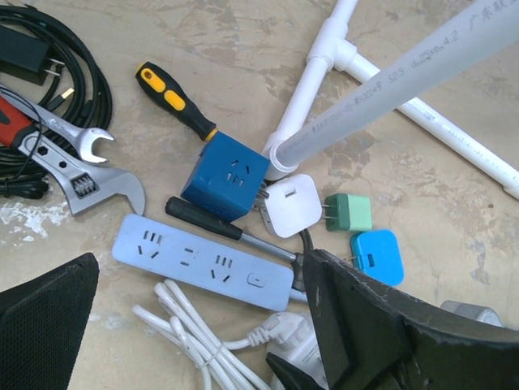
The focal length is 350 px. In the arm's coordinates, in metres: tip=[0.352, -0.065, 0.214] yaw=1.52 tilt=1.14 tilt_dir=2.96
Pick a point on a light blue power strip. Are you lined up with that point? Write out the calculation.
Light blue power strip: at (155, 247)
Going straight down, the gripper lands at: (158, 276)
Gap right in the picture: about -0.004 m
Gap up in the picture: about 0.025 m
Picture right, in the arm's axes = (cos(yaw), sin(yaw)) = (cos(1.52), sin(1.52)) = (0.051, 0.999)
Picture up, in the arm's axes = (-sin(yaw), cos(yaw)) = (-0.999, 0.051)
Move = gap right * picture right + gap up * picture up = -0.004 * (0.051, 0.999) + 0.025 * (-0.999, 0.051) = (-0.025, -0.003) m
New position = tip + move = (0.352, -0.065) + (-0.025, -0.003) = (0.327, -0.068) m
Length of the move = sqrt((-0.025)^2 + (-0.003)^2) = 0.025 m
Lined up (within 0.02 m)? 0.025 >= 0.02, so no
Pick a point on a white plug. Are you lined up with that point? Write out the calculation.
White plug: at (291, 206)
Going straight down, the gripper lands at: (158, 276)
Gap right in the picture: about 0.134 m
Gap up in the picture: about 0.074 m
Picture right, in the arm's axes = (cos(yaw), sin(yaw)) = (cos(1.52), sin(1.52)) = (0.051, 0.999)
Picture up, in the arm's axes = (-sin(yaw), cos(yaw)) = (-0.999, 0.051)
Move = gap right * picture right + gap up * picture up = 0.134 * (0.051, 0.999) + 0.074 * (-0.999, 0.051) = (-0.067, 0.138) m
New position = tip + move = (0.352, -0.065) + (-0.067, 0.138) = (0.285, 0.073) m
Length of the move = sqrt((-0.067)^2 + 0.138^2) = 0.153 m
Lined up (within 0.02 m)? 0.153 >= 0.02, so no
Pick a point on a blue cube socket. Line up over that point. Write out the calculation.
Blue cube socket: at (227, 176)
Going straight down, the gripper lands at: (158, 276)
Gap right in the picture: about 0.053 m
Gap up in the picture: about 0.086 m
Picture right, in the arm's axes = (cos(yaw), sin(yaw)) = (cos(1.52), sin(1.52)) = (0.051, 0.999)
Picture up, in the arm's axes = (-sin(yaw), cos(yaw)) = (-0.999, 0.051)
Move = gap right * picture right + gap up * picture up = 0.053 * (0.051, 0.999) + 0.086 * (-0.999, 0.051) = (-0.083, 0.057) m
New position = tip + move = (0.352, -0.065) + (-0.083, 0.057) = (0.269, -0.008) m
Length of the move = sqrt((-0.083)^2 + 0.057^2) = 0.101 m
Lined up already (within 0.02 m)? 0.101 >= 0.02, so no
